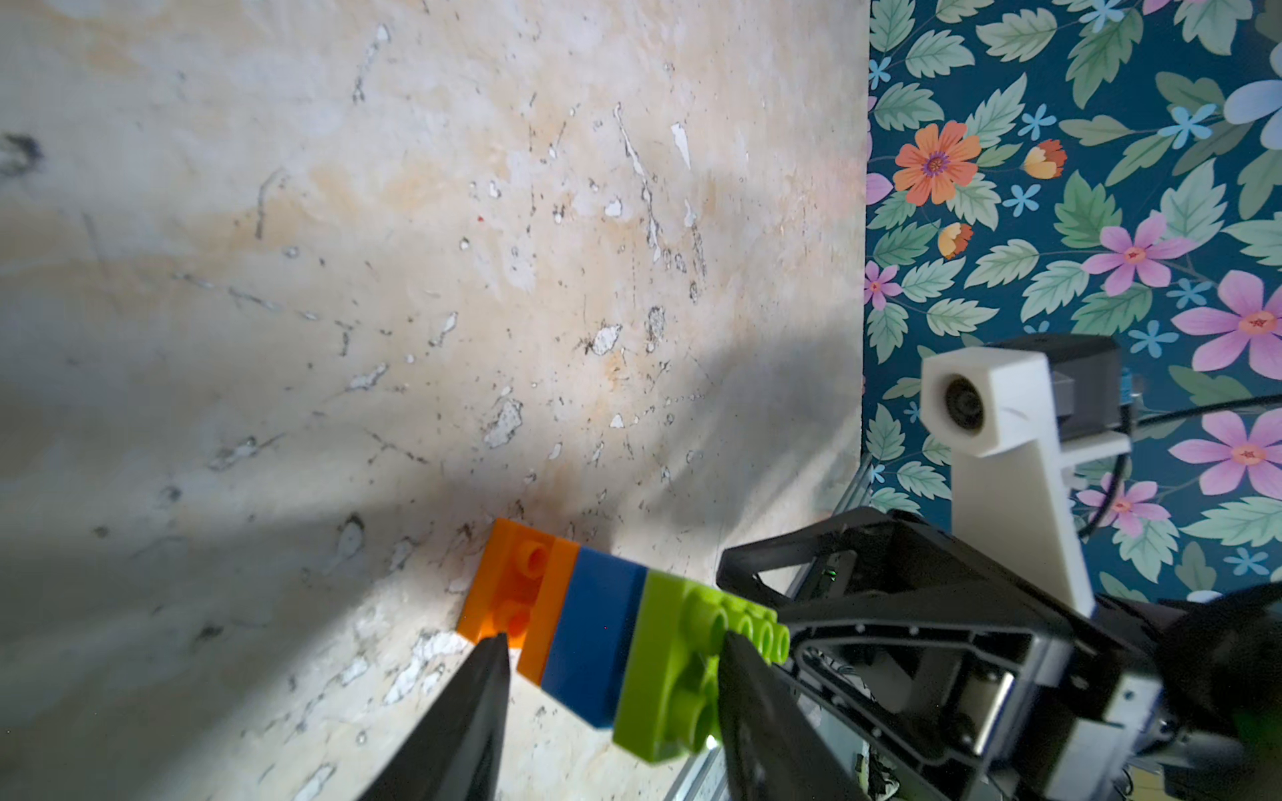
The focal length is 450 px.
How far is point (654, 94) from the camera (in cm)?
18.8
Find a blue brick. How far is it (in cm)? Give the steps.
Location: (607, 582)
Edge pixels: (556, 629), (630, 647)
Span in the image = sqrt((630 - 556)^2 + (647 - 629)^2) = 76 px
True span: about 1.8 cm
Depth = focal length * true span / span in the image = 450 * 1.8 / 76 = 10.7 cm
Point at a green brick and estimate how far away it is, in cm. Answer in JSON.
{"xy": [665, 721], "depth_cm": 9.0}
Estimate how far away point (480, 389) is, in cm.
12.8
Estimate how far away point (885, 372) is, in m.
0.64
